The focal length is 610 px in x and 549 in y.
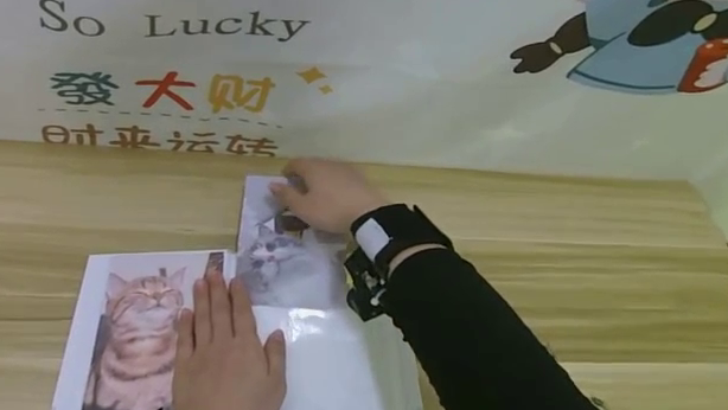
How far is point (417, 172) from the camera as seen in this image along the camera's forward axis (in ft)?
2.16

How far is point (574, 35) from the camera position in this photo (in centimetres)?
52.1

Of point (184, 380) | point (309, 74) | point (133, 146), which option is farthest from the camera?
point (133, 146)

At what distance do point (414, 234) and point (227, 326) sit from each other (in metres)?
0.18

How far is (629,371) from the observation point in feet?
2.02

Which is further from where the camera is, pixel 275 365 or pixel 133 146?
pixel 133 146

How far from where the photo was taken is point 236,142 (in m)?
0.66

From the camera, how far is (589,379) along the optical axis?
23.57 inches

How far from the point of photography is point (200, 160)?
65.8cm

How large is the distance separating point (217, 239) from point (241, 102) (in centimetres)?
15.2

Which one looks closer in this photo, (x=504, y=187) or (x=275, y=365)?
(x=275, y=365)

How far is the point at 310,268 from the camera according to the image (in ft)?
1.88

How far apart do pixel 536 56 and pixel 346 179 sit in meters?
0.21

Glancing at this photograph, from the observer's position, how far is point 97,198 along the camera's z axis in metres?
0.61

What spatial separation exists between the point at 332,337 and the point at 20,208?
33.2 centimetres

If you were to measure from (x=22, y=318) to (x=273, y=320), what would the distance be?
0.714 ft

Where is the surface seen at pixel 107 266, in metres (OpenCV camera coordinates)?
(-0.232, 0.061, 0.551)

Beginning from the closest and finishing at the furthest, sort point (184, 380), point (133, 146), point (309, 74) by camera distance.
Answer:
point (184, 380)
point (309, 74)
point (133, 146)

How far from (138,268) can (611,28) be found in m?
0.47

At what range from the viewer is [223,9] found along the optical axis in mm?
455

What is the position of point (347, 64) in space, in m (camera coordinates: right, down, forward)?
(-0.015, -0.143, 0.548)

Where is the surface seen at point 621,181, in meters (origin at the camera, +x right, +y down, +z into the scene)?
(0.301, -0.034, 0.758)
